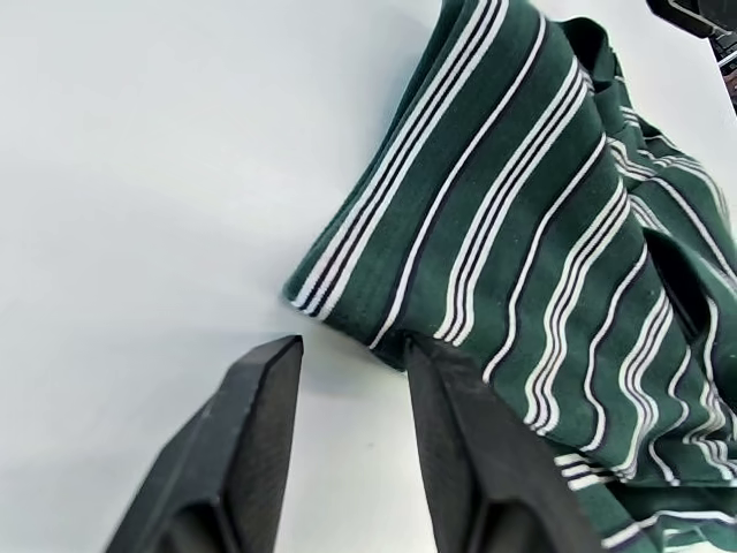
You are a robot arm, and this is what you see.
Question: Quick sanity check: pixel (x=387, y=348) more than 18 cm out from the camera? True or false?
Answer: false

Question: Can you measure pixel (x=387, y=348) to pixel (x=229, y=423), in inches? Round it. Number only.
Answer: 2

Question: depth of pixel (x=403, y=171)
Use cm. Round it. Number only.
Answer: 11

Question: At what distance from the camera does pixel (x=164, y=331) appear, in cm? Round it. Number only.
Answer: 9

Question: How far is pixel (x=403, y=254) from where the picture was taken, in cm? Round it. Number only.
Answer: 11

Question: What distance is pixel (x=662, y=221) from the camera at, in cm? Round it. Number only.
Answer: 17

